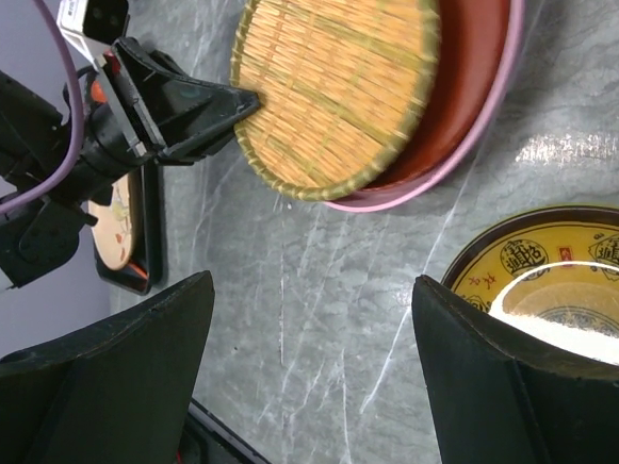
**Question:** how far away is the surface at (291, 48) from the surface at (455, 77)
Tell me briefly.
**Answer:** 13.4 centimeters or so.

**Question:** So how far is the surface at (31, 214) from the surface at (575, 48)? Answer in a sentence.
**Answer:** My estimate is 39.3 centimeters.

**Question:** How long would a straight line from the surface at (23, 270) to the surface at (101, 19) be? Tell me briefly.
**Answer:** Somewhere around 21.9 centimeters.

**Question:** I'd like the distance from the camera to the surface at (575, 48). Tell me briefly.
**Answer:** 19.2 centimeters or so.

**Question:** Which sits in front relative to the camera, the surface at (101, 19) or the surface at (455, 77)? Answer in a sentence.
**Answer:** The closer one is the surface at (455, 77).

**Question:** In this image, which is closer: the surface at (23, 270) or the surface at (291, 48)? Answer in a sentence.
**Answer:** The surface at (291, 48) is closer to the camera.

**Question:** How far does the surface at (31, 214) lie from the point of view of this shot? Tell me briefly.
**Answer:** Around 34.7 centimeters.

